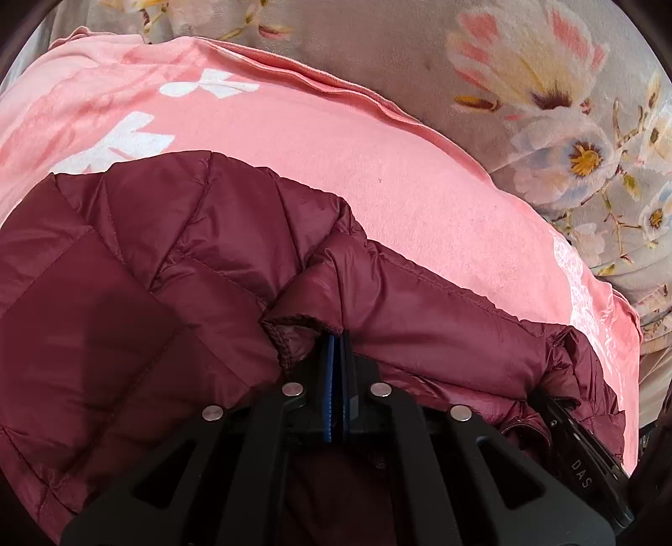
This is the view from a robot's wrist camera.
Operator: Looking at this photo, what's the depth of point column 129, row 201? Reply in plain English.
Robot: The depth of point column 129, row 201 is 92mm.
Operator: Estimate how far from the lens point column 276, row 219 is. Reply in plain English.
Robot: The z-distance from the camera to point column 276, row 219 is 123mm.
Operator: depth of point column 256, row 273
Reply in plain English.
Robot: Looking through the camera, point column 256, row 273 is about 109mm away.
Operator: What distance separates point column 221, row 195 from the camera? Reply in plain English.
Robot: The camera is separated from point column 221, row 195 by 115mm.
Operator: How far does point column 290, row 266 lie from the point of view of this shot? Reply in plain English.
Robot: Point column 290, row 266 is at a depth of 119mm.
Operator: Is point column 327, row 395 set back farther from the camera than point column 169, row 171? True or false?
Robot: false
